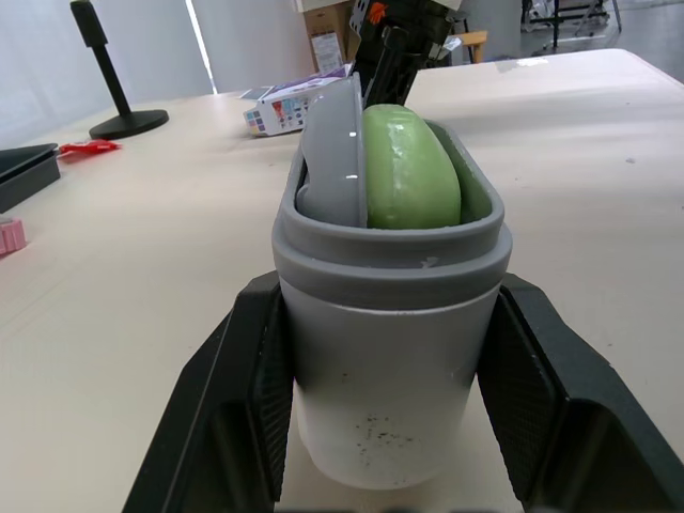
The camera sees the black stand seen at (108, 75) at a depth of 52.3 centimetres.
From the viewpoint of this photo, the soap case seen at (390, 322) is 6.6 centimetres away.
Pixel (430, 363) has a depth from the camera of 7.2 centimetres.
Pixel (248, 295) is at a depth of 7.9 centimetres.
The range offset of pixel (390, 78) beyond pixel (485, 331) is 17.5 centimetres.
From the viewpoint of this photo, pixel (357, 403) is 7.9 centimetres away.
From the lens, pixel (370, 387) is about 7.5 centimetres away.
